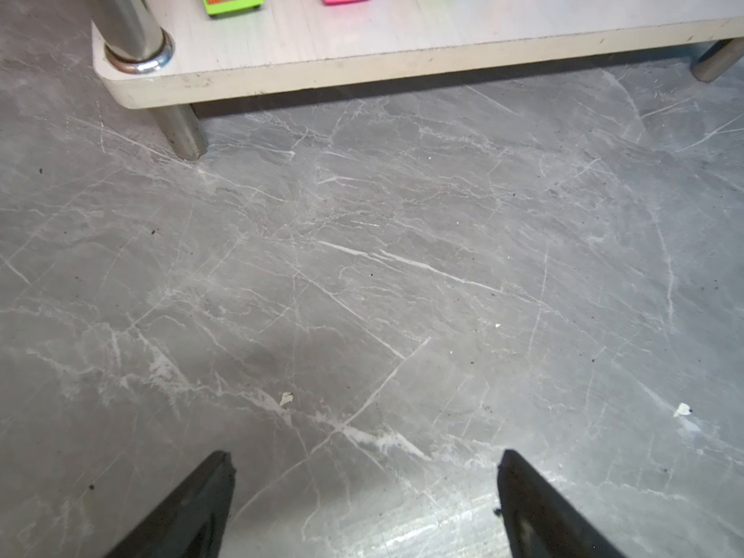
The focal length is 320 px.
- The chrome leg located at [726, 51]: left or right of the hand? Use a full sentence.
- To line up with the chrome leg located at [726, 51], the gripper must shift right.
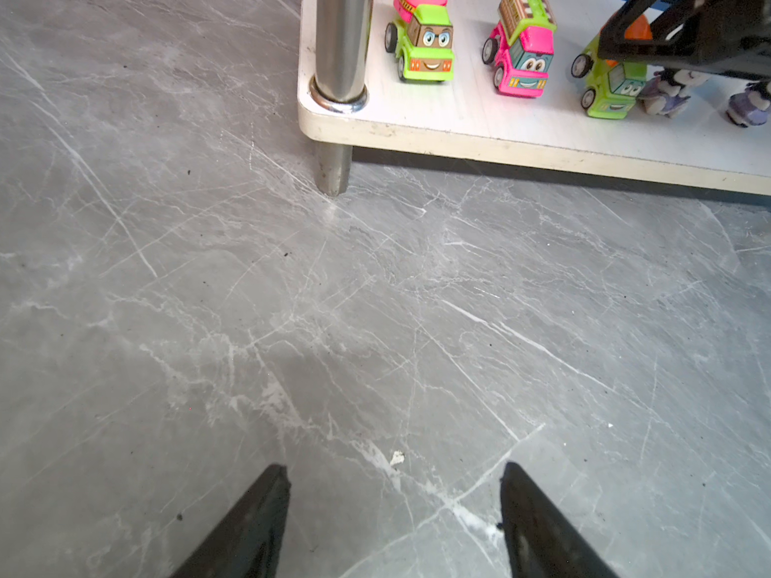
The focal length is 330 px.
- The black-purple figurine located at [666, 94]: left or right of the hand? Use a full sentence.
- To line up with the black-purple figurine located at [666, 94], the gripper must shift right.
